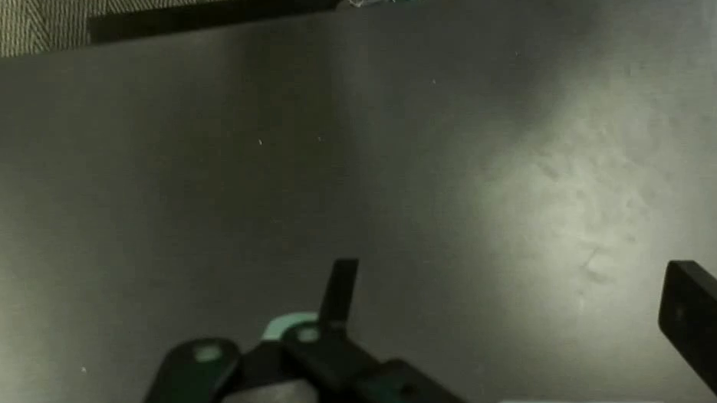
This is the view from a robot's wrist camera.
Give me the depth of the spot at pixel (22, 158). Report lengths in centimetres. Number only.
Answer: 42.1
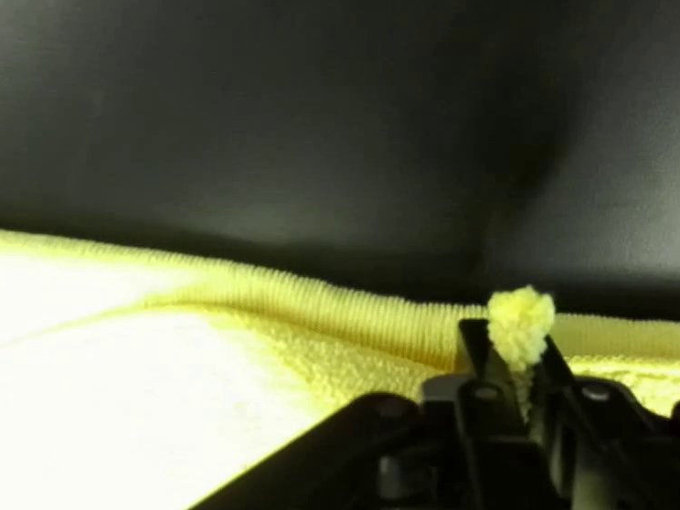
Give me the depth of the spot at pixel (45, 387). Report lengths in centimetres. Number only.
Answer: 21.5
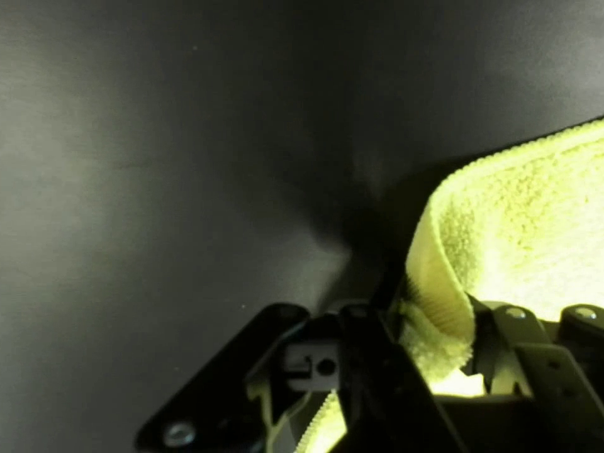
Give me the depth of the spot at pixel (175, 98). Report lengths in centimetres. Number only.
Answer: 14.7
